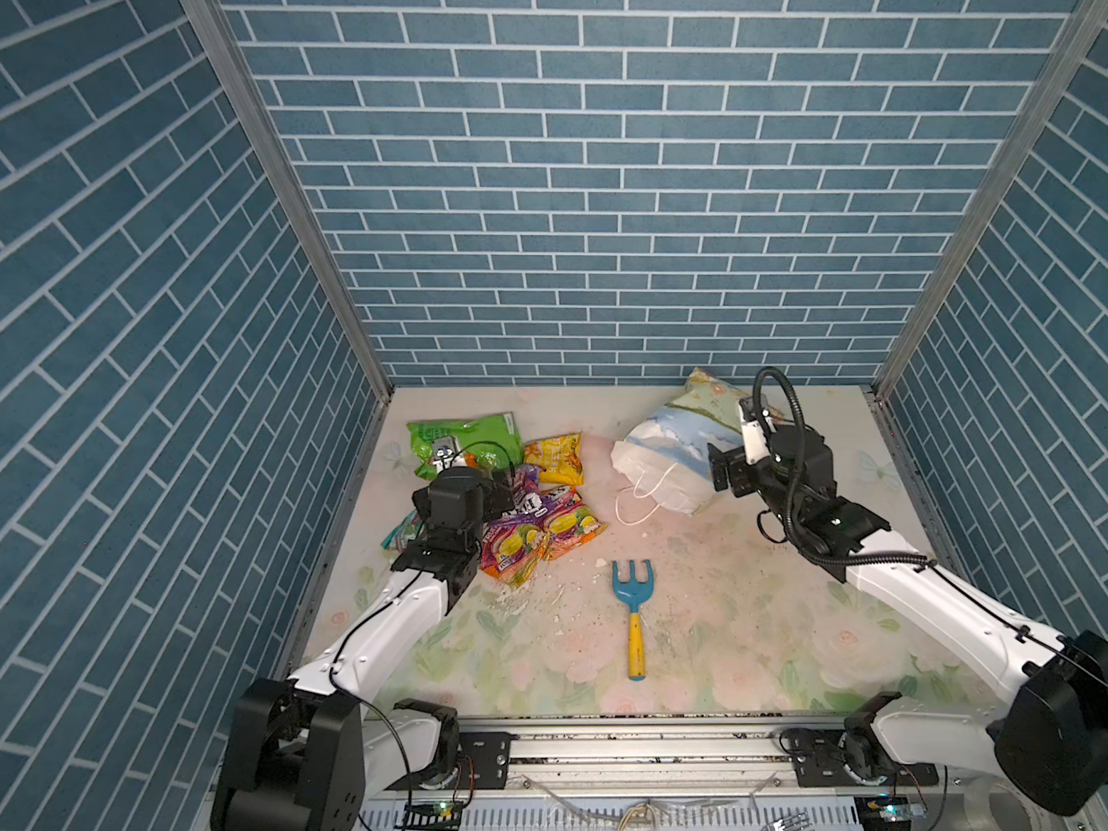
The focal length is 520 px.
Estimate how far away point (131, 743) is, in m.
0.611
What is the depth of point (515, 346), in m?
1.207
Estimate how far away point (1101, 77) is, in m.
0.724
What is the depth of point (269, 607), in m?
0.863
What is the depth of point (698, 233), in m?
0.986
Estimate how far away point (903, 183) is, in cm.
91.6
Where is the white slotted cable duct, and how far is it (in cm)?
(547, 816), 71.4 cm
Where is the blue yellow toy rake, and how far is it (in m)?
(634, 593), 0.898 m
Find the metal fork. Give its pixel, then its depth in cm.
(786, 829), 68.9 cm
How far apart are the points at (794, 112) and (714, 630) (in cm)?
84.7
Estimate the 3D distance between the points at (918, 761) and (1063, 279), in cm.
70.5
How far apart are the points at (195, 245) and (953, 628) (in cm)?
101.6
